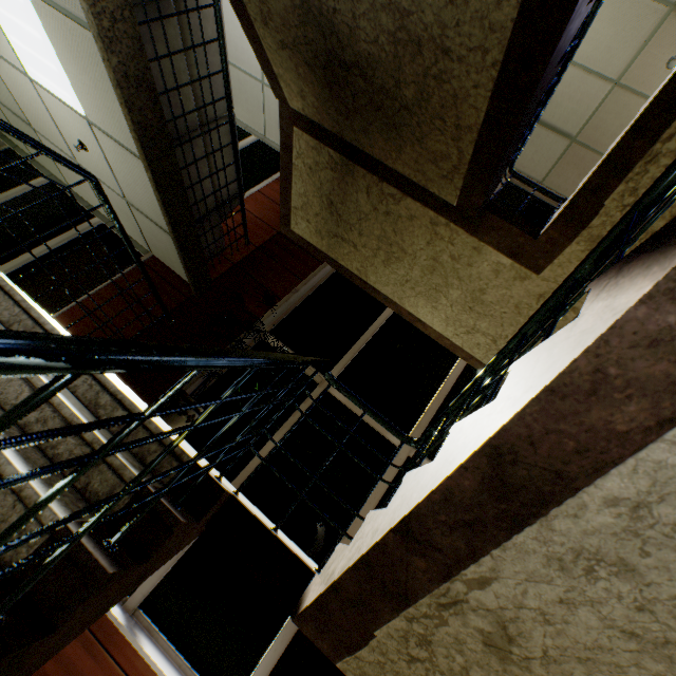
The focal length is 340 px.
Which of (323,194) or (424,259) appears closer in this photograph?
(424,259)

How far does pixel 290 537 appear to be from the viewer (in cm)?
383

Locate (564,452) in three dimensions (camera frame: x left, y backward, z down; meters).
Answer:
(-0.54, -0.80, 0.27)

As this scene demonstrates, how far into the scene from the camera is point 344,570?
1265 millimetres

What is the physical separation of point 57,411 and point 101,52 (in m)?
2.55

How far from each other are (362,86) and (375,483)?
9.91ft

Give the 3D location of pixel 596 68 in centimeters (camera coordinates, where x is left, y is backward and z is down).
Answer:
(-450, -589, -471)

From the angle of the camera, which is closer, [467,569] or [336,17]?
[467,569]

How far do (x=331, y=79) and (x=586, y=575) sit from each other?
3.60 metres

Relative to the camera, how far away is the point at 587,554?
2.77ft

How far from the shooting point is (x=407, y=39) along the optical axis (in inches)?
81.7

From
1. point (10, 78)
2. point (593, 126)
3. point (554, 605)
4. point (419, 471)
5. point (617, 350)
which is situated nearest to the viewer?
point (617, 350)

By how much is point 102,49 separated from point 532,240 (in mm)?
3793

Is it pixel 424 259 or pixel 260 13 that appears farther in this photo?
pixel 424 259

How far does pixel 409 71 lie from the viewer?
229 cm

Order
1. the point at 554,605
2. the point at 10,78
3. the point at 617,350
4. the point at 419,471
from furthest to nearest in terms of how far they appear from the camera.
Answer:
the point at 10,78, the point at 419,471, the point at 554,605, the point at 617,350

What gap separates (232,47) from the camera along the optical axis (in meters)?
6.02

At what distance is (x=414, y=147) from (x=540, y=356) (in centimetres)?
273

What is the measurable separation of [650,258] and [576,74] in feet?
26.0

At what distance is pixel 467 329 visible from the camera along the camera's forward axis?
4594mm

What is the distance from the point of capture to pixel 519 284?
3.67 metres

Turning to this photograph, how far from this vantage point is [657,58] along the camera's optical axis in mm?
5410

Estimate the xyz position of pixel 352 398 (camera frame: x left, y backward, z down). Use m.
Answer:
(-0.10, -2.39, 0.43)
